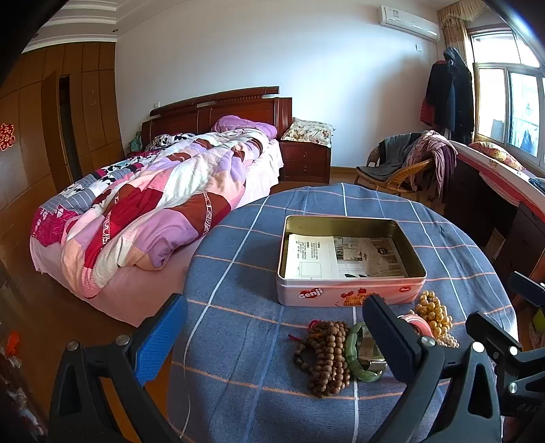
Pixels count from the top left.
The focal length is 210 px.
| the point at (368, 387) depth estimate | 14.7 cm |
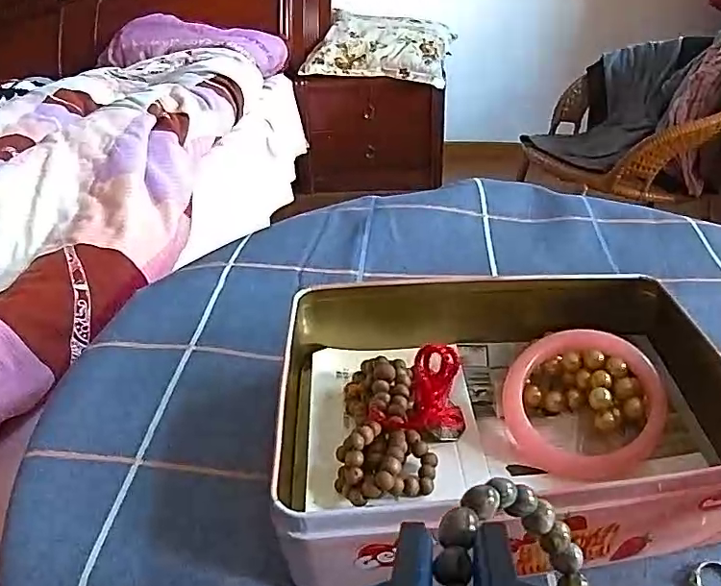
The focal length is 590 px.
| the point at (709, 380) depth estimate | 24.0 cm |
